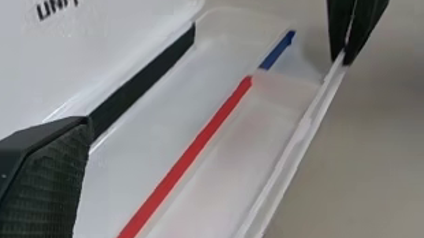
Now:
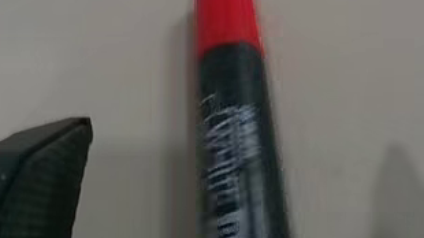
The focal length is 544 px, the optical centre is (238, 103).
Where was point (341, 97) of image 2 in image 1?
out of view
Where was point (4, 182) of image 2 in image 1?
on the gripper
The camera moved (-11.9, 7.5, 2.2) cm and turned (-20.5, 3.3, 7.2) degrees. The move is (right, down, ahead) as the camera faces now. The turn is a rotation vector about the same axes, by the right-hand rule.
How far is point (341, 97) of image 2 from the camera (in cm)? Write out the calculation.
In image 1: out of view, so can't triangulate
Depth ≈ 13.4 cm
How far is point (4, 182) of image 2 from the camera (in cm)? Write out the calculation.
In image 1: it moves with the camera, so can't triangulate
Depth ≈ 7.0 cm
